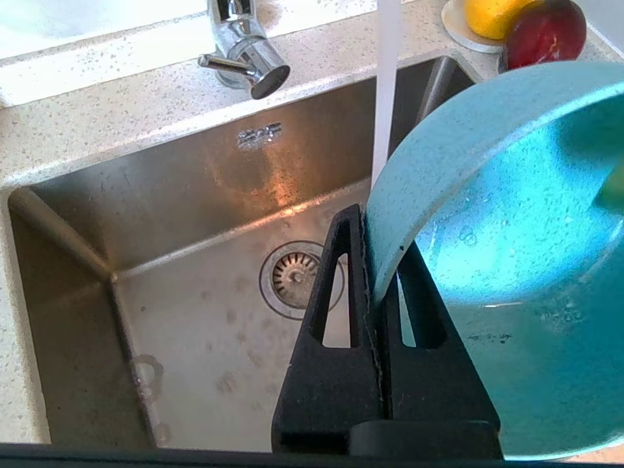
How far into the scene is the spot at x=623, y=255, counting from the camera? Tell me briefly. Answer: Estimated at 15.0 centimetres.
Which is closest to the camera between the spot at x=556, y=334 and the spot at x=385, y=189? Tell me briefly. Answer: Should be the spot at x=385, y=189.
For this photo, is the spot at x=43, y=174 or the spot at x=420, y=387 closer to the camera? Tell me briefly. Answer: The spot at x=420, y=387, by the look of it.
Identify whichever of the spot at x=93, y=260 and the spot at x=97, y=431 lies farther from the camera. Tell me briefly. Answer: The spot at x=93, y=260 is farther.
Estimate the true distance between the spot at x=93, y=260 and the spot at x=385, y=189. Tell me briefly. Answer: roughly 46.7 centimetres
